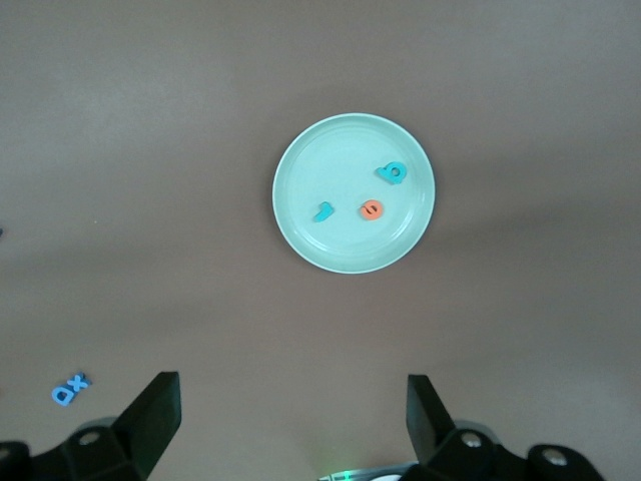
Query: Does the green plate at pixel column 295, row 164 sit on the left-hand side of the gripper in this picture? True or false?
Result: true
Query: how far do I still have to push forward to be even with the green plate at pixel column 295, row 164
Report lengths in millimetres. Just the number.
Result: 330
